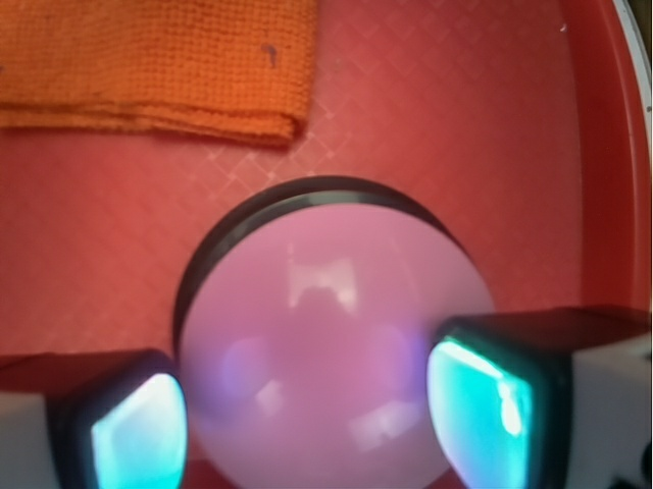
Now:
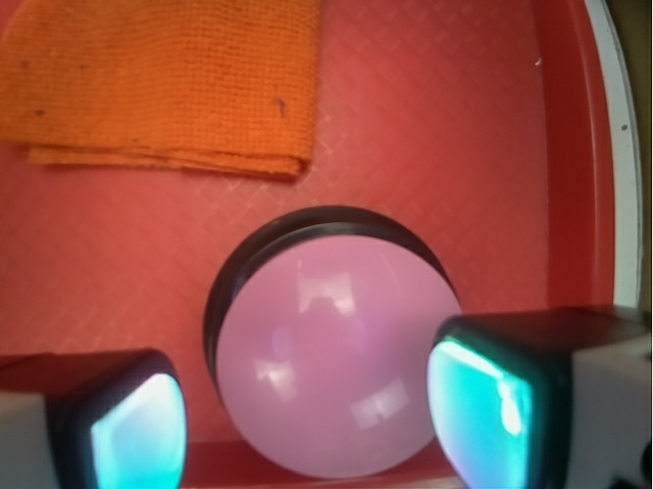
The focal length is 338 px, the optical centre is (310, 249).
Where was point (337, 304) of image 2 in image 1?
[335, 291]
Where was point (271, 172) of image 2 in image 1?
[259, 134]
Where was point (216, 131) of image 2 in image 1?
[193, 83]
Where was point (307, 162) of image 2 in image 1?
[302, 124]
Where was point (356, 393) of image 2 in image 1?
[358, 407]
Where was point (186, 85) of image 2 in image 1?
[158, 27]
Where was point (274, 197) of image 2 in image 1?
[263, 167]
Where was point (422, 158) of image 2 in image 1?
[439, 127]
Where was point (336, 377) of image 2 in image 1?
[332, 385]
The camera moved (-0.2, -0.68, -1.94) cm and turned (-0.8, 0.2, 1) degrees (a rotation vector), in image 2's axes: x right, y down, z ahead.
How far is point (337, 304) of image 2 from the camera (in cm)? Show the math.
In image 1: (335, 291)
Lens distortion: small
Corrected for the turn = (335, 291) rotated by (0.8, -0.2, -1) degrees = (334, 286)
Parallax in y = 286 − 304 = -18 px
Pixels from centre = 286 − 249 = 37 px
Depth = (focal length × move down − pixels from centre × move ahead) / parallax = (338 × (-0.68) − 37 × (-1.94)) / (-18) = (-229.84 − (-71.78)) / (-18) = -158.06 / (-18) = 8.8 cm
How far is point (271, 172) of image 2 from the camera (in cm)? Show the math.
In image 1: (259, 134)
Lens distortion: small
Corrected for the turn = (259, 134) rotated by (0.8, -0.2, -1) degrees = (255, 130)
Parallax in y = 130 − 172 = -42 px
Pixels from centre = 130 − 249 = -119 px
Depth = (focal length × move down − pixels from centre × move ahead) / parallax = (338 × (-0.68) − (-119) × (-1.94)) / (-42) = (-229.84 − 230.86) / (-42) = -460.7 / (-42) = 11.0 cm
